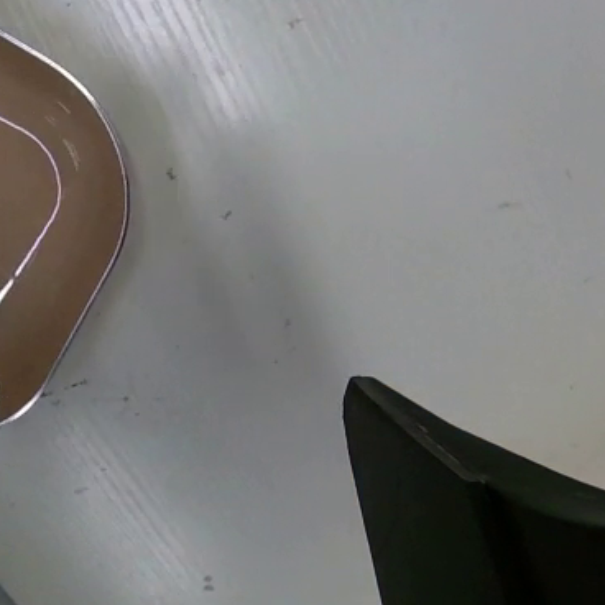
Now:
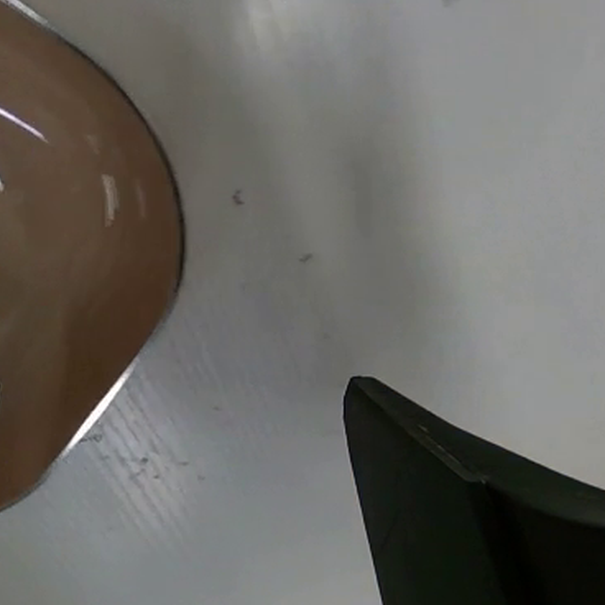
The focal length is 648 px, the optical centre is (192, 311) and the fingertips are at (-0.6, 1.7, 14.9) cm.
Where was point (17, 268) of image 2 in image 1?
[16, 241]
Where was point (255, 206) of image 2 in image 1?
[182, 179]
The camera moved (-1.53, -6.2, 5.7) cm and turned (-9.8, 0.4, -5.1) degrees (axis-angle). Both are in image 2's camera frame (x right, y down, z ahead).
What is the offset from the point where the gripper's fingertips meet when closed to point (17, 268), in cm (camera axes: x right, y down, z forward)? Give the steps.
Same point in image 1: (16, 241)
Lens distortion: small
With the camera's turn undone = (16, 241) rotated by (9.8, -0.4, 5.1) degrees = (17, 109)
Disparity in y = 109 − 268 = -159 px
Pixels from centre = 109 − 311 = -202 px
Depth = (focal length × move down − pixels from centre × move ahead) / disparity = (648 × (-6.2) − (-202) × 5.7) / (-159) = (-4017.6 − (-1151.4)) / (-159) = -2866.2 / (-159) = 18.0 cm
Right of the camera = (x − centre x) × depth / focal length = (17 − 192) × 18.0 / 648 = -4.9 cm
Down from the camera = (y − centre y) × depth / focal length = (268 − 311) × 18.0 / 648 = -1.2 cm
From the fingertips = (right, down, depth) − fingertips = (-4.9, -1.2, 18.0) − (-0.6, 1.7, 14.9) = (-4.3, -2.9, 3.1) cm
Between the fingers? no
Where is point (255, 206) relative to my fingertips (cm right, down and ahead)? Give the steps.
Same point in image 1: (182, 179)
Lens distortion: small
With the camera's turn undone = (182, 179) rotated by (9.8, -0.4, 5.1) degrees = (194, 58)
Disparity in y = 58 − 206 = -148 px
Pixels from centre = 58 − 311 = -253 px
Depth = (focal length × move down − pixels from centre × move ahead) / disparity = (648 × (-6.2) − (-253) × 5.7) / (-148) = (-4017.6 − (-1442.1)) / (-148) = -2575.5 / (-148) = 17.4 cm
Right of the camera = (x − centre x) × depth / focal length = (255 − 192) × 17.4 / 648 = 1.7 cm
Down from the camera = (y − centre y) × depth / focal length = (206 − 311) × 17.4 / 648 = -2.8 cm
From the fingertips = (right, down, depth) − fingertips = (1.7, -2.8, 17.4) − (-0.6, 1.7, 14.9) = (2.3, -4.5, 2.5) cm
Between the fingers? no
